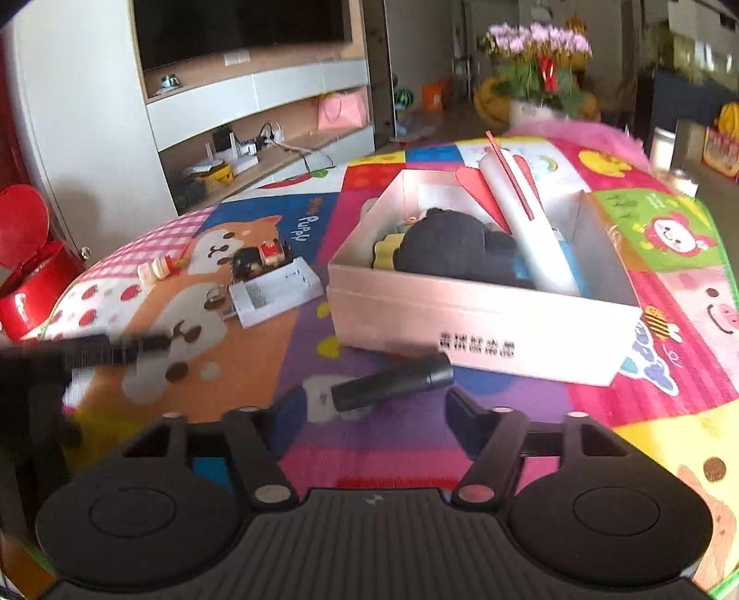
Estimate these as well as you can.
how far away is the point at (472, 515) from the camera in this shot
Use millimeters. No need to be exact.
Looks like 50 mm.

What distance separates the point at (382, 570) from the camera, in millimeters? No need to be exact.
I'd say 39 mm.

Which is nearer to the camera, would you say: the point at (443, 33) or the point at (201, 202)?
That's the point at (201, 202).

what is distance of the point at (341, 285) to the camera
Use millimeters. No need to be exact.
214 mm or so.

